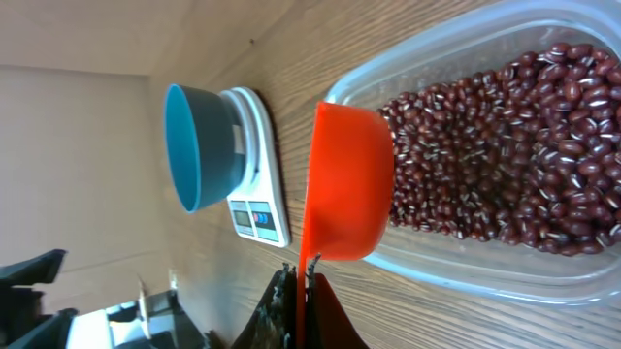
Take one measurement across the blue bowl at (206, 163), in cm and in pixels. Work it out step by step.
True span ≈ 14.0 cm
Edge pixels: (194, 88), (214, 203)
Span in the image = sqrt((214 - 194)^2 + (203 - 88)^2) = 117 px
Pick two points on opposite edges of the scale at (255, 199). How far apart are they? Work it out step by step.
True span ≈ 21.7 cm
Edge pixels: (238, 87), (262, 242)
Span in the image = sqrt((262 - 238)^2 + (242 - 87)^2) = 157 px
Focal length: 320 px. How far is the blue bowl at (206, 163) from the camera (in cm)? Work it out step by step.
Distance from the camera = focal length * true span / span in the image = 320 * 14.0 / 117 = 38.3 cm
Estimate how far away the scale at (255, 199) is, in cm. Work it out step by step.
Distance from the camera = focal length * true span / span in the image = 320 * 21.7 / 157 = 44.2 cm
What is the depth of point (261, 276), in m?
0.501
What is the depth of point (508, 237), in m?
0.153
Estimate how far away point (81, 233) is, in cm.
99.5
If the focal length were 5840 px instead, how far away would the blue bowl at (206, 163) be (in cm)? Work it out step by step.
Distance from the camera = focal length * true span / span in the image = 5840 * 14.0 / 117 = 698.8 cm
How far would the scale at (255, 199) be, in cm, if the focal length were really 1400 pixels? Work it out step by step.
Distance from the camera = focal length * true span / span in the image = 1400 * 21.7 / 157 = 193.5 cm
